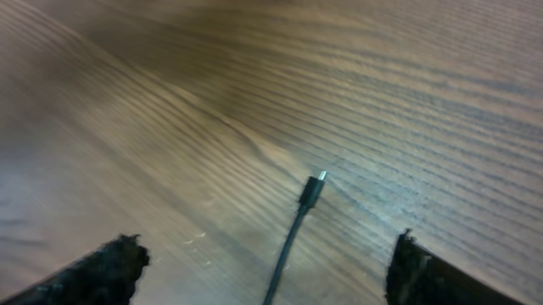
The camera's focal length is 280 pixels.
Q: which one closer to camera, the point at column 250, row 82 or the point at column 342, row 277?
A: The point at column 342, row 277.
Q: which one closer to camera, the point at column 72, row 196 or the point at column 540, row 130?
A: The point at column 540, row 130.
Q: camera to the point at column 339, row 106 distance pls
Measure in cm.
A: 20.6 cm.
Q: Compute the depth of the point at column 165, row 139 in camera coordinates. Measure in cm.
A: 22.8 cm.
Q: Camera distance of the point at column 308, row 125 in cm?
A: 20.7 cm.
